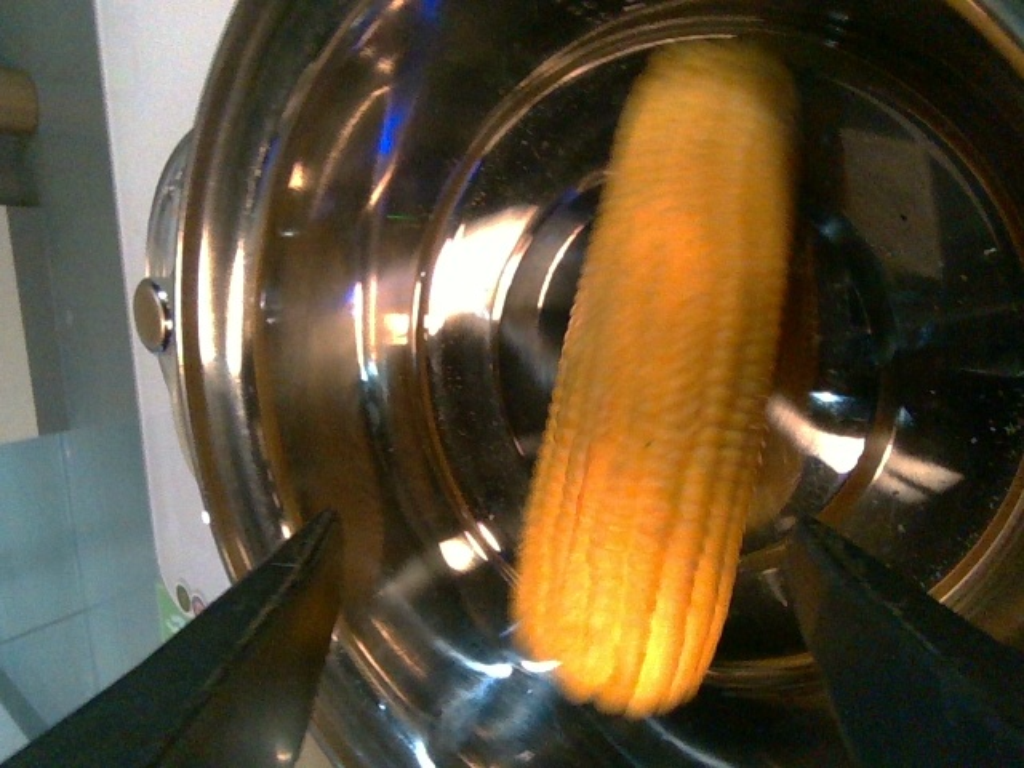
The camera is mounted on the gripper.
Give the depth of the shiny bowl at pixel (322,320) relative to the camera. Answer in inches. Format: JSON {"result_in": 8.6}
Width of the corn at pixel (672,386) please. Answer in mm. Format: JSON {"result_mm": 47}
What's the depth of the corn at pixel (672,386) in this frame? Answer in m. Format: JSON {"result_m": 0.137}
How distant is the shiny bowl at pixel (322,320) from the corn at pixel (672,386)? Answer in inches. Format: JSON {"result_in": 5.2}
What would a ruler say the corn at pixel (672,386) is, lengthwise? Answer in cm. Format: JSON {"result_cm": 15.8}
